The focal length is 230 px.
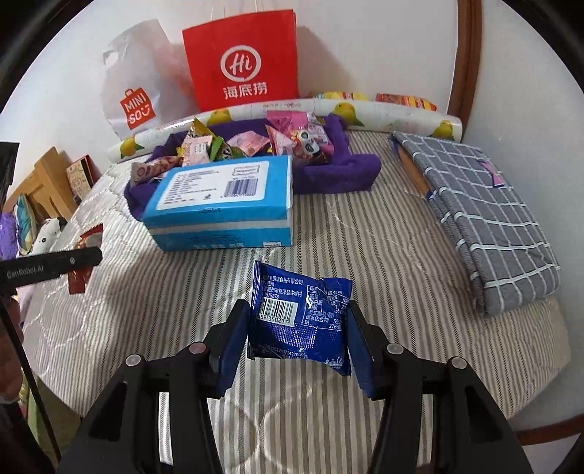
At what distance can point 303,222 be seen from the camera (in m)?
0.250

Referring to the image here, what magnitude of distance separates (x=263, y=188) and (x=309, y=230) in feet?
0.238

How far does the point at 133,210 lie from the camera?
0.263 metres

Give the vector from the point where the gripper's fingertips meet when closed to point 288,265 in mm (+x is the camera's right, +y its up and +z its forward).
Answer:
(-9, 20, 85)

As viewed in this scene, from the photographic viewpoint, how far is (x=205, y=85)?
35.6cm

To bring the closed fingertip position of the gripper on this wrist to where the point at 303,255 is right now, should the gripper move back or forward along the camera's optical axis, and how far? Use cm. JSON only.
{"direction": "forward", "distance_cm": 9.2}

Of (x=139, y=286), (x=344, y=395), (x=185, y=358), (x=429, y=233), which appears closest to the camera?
(x=185, y=358)

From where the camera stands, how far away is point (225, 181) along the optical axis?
0.206 metres

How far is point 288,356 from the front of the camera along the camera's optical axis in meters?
0.098

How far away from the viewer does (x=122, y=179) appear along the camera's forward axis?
0.364 meters

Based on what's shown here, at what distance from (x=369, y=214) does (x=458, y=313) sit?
0.151 metres

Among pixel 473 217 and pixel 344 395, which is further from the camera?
pixel 473 217

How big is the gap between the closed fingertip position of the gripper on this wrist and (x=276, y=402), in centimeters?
8.1

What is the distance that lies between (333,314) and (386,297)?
4.27 inches

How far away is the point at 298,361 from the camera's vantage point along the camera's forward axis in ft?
0.521

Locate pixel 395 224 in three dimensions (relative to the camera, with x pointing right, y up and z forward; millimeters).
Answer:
(115, 27, 244)

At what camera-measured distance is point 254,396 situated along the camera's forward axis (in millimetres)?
141

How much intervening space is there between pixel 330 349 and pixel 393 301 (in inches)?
4.47

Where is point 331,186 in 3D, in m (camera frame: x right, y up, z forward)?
(0.043, 0.077, 0.270)

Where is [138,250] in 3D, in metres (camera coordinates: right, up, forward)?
(-0.201, -0.004, 0.235)

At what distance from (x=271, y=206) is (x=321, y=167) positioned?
4.13 inches

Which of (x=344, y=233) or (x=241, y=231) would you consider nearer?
(x=241, y=231)

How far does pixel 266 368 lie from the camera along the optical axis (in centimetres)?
15.5

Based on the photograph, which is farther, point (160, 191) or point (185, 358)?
point (160, 191)

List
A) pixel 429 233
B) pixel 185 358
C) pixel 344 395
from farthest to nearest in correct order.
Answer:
pixel 429 233
pixel 344 395
pixel 185 358

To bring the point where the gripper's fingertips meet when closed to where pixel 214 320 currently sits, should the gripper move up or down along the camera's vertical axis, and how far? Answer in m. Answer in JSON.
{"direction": "down", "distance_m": 0.027}

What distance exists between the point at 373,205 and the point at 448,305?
0.149 m
